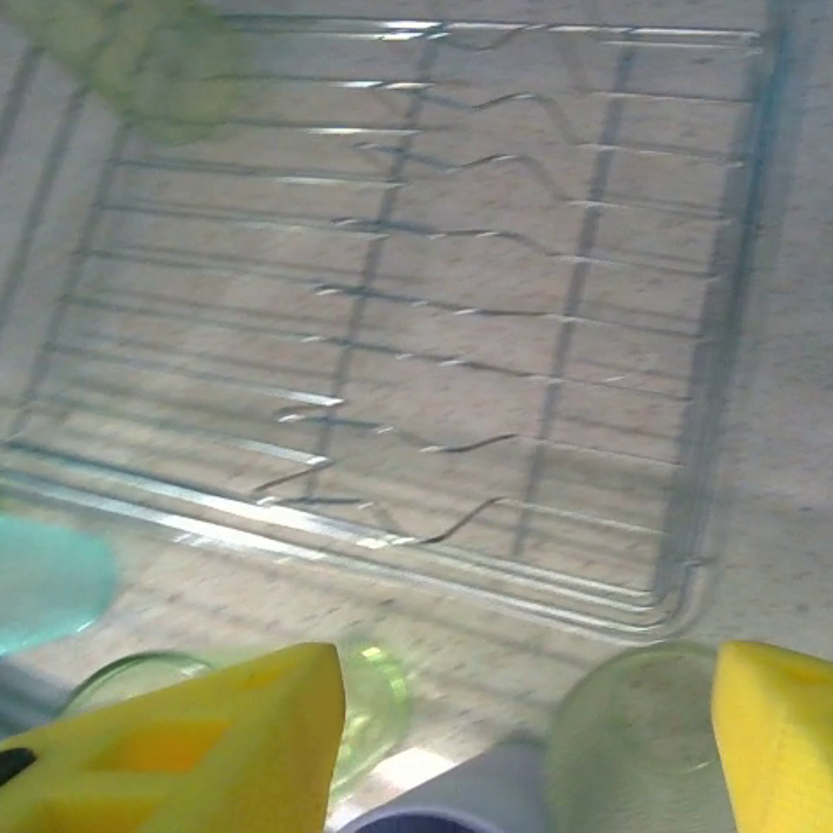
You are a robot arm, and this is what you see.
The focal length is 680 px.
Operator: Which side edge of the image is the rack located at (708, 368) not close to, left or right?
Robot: left
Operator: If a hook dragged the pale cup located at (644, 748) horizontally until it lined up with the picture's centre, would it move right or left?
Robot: left
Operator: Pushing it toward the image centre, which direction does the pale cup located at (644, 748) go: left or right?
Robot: left
